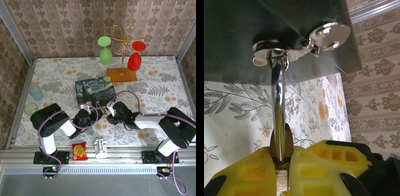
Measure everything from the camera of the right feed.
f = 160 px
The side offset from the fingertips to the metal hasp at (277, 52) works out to 3mm left.
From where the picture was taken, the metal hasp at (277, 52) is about 65mm away.
